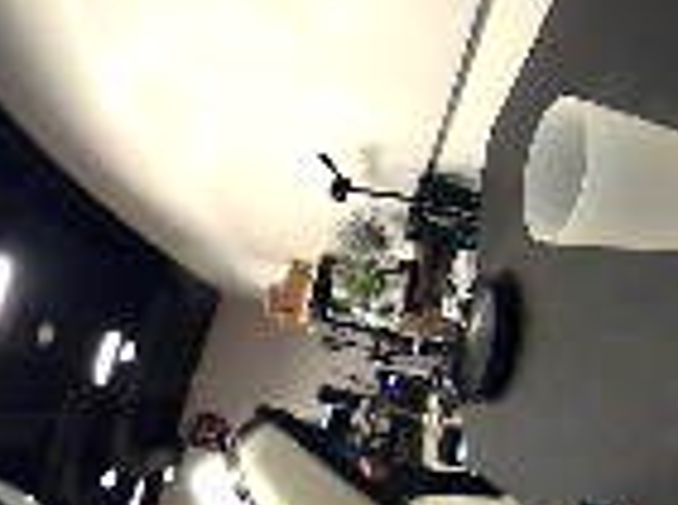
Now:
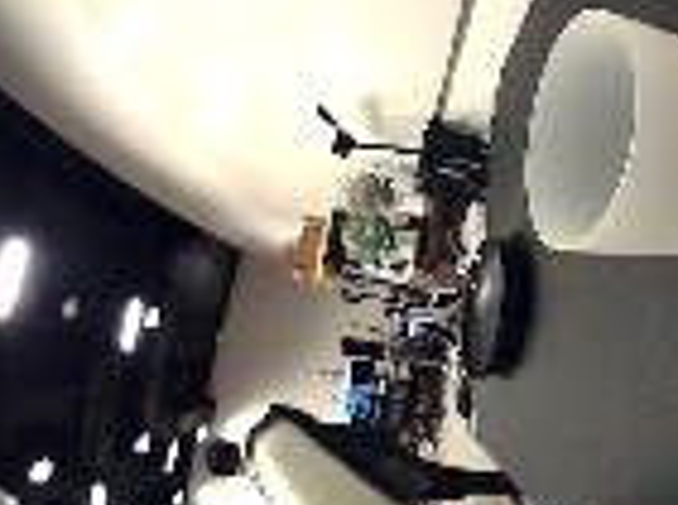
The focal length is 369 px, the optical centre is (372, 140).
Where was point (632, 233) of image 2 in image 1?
[597, 224]
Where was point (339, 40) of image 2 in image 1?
[344, 90]
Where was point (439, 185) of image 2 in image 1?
[430, 232]
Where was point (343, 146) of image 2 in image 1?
[341, 189]
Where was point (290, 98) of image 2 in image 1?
[289, 144]
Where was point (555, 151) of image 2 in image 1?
[547, 181]
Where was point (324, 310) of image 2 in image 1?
[304, 356]
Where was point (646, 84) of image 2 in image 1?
[602, 135]
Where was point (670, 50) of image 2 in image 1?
[619, 115]
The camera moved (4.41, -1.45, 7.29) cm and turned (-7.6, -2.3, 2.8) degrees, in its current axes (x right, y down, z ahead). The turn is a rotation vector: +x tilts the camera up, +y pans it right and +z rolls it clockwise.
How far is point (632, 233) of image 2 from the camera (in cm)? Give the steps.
Same point in image 1: (597, 224)
Lens distortion: too large to triangulate
Estimated depth: about 10.2 cm
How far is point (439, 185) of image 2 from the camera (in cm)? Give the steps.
Same point in image 1: (430, 232)
Lens distortion: small
Without the rotation = (430, 232) rotated by (7.6, 2.3, -2.8) degrees = (447, 179)
Disparity in x = 447 - 439 = 8 px, too small to triangulate
Estimated depth: about 158.2 cm
